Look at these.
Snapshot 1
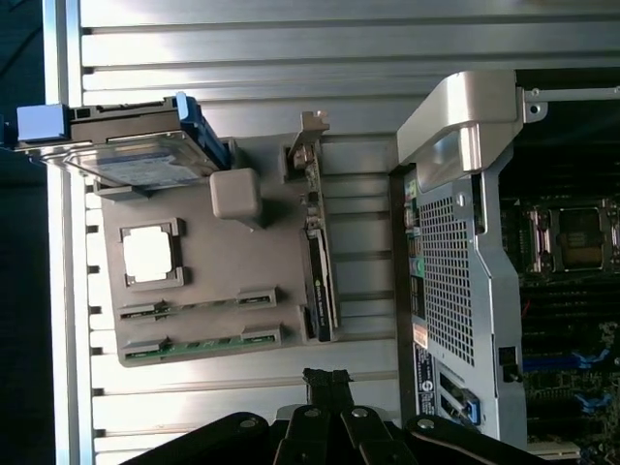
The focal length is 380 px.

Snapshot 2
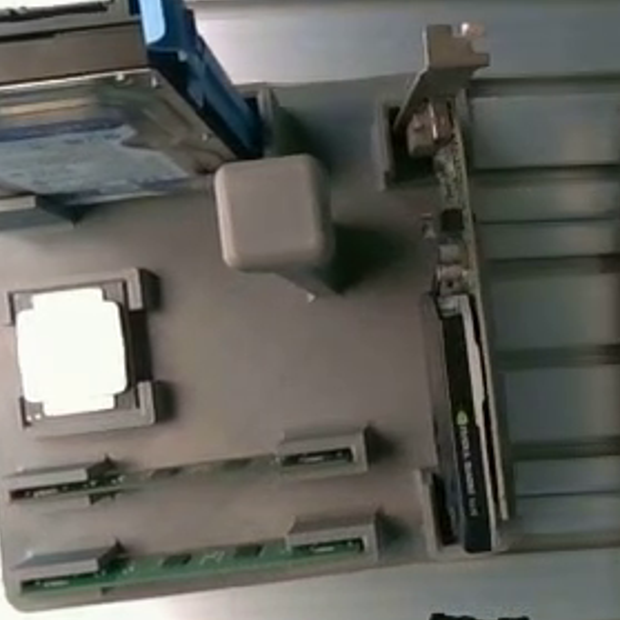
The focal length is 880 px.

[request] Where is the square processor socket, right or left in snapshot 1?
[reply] left
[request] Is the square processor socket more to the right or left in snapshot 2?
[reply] left
